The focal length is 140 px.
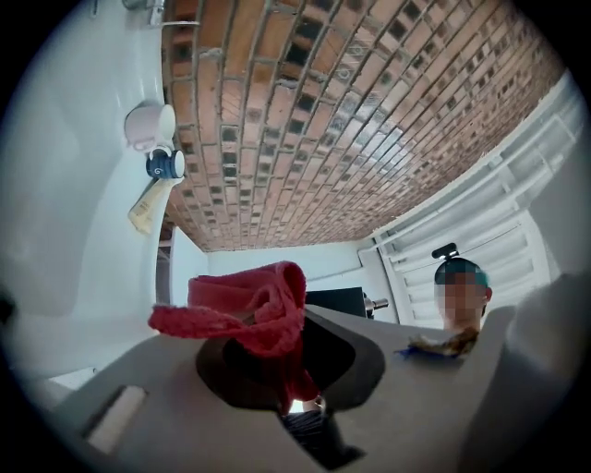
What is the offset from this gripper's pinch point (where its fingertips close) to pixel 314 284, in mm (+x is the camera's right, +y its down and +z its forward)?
(156, 425, 1214)

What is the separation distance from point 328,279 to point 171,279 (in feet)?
4.263

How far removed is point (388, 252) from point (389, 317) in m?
0.865

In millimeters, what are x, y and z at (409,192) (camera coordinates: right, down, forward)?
(820, -316, 839)

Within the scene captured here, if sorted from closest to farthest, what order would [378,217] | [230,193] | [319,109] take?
[319,109], [230,193], [378,217]

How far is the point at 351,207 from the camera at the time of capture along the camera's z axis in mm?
901

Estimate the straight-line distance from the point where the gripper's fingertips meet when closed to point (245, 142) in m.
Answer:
0.461

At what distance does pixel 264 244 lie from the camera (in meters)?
1.207

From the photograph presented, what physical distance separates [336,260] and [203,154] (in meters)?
1.502

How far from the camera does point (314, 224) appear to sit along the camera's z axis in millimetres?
1039

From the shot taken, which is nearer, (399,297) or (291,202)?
(291,202)

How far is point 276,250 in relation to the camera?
1.337 m

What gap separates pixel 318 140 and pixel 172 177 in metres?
0.462

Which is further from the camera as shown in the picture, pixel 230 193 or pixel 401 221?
pixel 401 221

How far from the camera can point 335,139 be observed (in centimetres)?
41.7

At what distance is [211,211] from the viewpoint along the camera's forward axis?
631 millimetres

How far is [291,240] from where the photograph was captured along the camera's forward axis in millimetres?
1254

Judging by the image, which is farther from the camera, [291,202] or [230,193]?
[291,202]

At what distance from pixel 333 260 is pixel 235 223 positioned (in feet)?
3.717

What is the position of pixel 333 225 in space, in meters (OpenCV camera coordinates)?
(0.302, -0.081, 1.143)

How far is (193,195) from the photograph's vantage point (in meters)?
0.501

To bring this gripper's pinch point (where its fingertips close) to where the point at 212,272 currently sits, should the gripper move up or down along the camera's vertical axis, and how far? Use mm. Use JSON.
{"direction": "down", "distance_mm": 261}

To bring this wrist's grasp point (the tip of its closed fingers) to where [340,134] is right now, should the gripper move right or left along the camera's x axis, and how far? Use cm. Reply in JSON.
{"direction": "right", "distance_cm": 13.5}

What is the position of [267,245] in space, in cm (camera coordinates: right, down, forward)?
(-27.3, 8.8, 123.2)

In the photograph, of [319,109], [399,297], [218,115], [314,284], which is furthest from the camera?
[399,297]

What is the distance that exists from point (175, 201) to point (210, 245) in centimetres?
55.5

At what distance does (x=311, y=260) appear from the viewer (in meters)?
1.436
